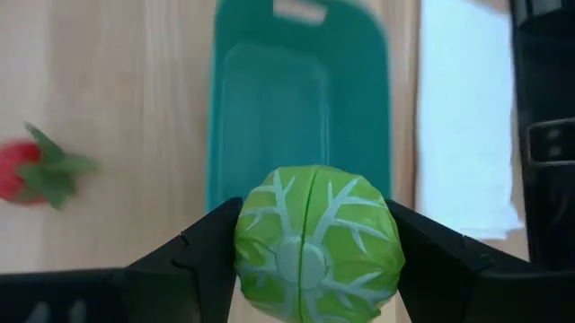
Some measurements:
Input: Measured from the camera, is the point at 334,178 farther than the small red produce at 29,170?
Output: No
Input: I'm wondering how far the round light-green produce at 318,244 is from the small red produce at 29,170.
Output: 0.136 metres
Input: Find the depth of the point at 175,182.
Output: 0.176 metres
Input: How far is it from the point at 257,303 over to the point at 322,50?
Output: 0.166 metres
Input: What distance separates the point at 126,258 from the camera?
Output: 0.163 metres
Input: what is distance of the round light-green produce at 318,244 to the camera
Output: 0.076 metres
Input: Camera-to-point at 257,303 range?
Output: 0.081 metres
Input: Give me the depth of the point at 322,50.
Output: 0.195 metres
